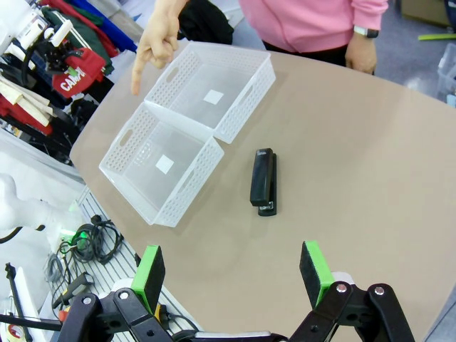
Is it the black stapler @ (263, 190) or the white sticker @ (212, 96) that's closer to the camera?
The black stapler

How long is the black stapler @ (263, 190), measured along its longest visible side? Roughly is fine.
12 cm

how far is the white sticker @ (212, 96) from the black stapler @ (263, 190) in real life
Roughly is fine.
33 cm

